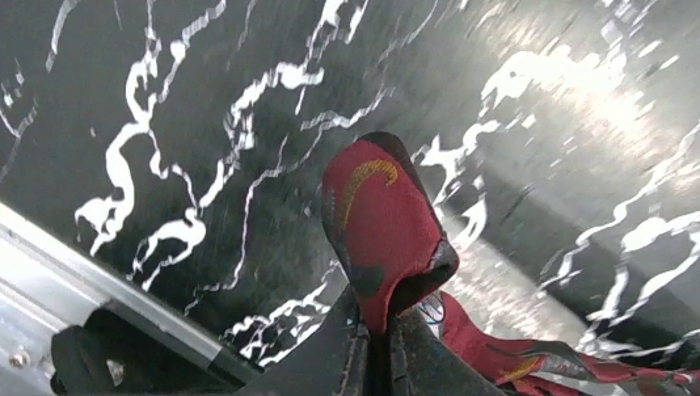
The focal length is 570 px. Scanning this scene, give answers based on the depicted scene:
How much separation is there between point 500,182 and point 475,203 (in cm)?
1.6

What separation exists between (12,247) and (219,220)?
0.118 meters

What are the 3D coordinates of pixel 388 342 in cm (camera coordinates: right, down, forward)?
(0.8, 2.8, 10.7)

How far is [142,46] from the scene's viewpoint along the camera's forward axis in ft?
0.945

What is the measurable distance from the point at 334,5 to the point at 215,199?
11.5 centimetres

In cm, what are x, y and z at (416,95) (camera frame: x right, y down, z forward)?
(3.3, -5.0, 27.9)

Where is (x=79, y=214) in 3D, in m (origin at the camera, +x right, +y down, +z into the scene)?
(-0.144, 0.009, 0.311)

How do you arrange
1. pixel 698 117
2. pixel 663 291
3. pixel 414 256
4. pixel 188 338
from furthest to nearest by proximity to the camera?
pixel 188 338
pixel 663 291
pixel 698 117
pixel 414 256

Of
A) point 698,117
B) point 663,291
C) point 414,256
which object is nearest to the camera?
point 414,256

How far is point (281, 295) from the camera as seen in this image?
31.0 cm

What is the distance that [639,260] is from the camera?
285 mm

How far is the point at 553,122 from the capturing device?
275 mm

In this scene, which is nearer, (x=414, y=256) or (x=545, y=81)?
(x=414, y=256)

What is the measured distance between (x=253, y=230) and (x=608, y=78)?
0.194 metres

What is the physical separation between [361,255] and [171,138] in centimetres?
18.8

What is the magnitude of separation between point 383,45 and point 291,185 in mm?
83

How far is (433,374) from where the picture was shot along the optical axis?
8.5 cm

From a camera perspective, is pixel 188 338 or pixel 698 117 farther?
pixel 188 338

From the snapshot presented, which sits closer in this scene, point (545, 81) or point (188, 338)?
point (545, 81)

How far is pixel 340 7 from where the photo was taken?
0.899 ft

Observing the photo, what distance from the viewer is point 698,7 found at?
257mm

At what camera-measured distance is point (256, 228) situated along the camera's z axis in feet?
0.993

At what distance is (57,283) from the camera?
322mm
